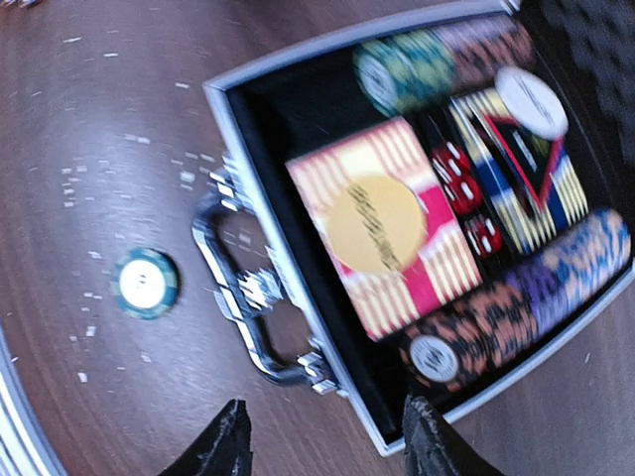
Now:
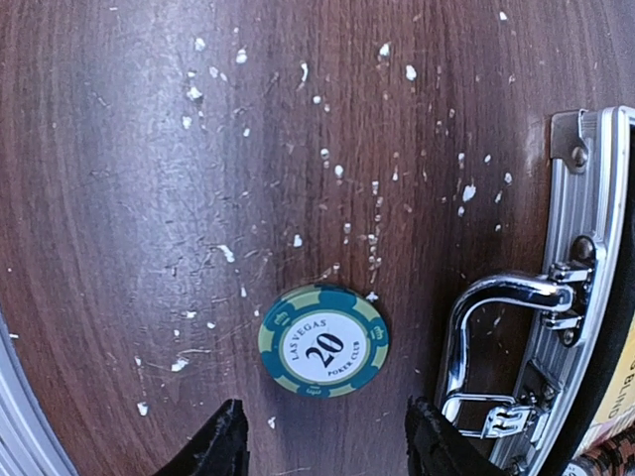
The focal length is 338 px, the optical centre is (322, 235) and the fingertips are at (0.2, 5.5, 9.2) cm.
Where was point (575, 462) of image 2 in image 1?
[433, 335]
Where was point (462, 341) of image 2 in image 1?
[214, 242]
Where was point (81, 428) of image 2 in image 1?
[56, 415]
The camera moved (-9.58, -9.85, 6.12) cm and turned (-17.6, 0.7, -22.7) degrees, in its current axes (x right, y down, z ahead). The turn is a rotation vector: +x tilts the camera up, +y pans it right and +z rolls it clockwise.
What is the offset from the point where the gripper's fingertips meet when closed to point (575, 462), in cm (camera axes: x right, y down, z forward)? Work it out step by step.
Same point in image 1: (433, 335)
Lens distortion: too large to triangulate
Depth by eye ≈ 10.8 cm
Right of the camera ≈ 12.7 cm
Down from the camera ≈ 11.4 cm
From the fingertips = (right, down, depth) - fingertips = (12.7, 11.4, 10.8) - (0.2, 5.5, 9.2) = (12.5, 5.9, 1.6) cm
If I closed now, would that point be between the fingertips? no
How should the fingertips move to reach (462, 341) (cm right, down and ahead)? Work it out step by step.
Same point in image 1: (214, 242)
Lens distortion: too large to triangulate
Depth by eye ≈ 9.8 cm
Right of the camera ≈ 4.5 cm
Down from the camera ≈ 3.4 cm
From the fingertips = (right, down, depth) - fingertips = (4.5, 3.4, 9.8) - (0.2, 5.5, 9.2) = (4.3, -2.1, 0.6) cm
If I closed now, would that point be between the fingertips? maybe
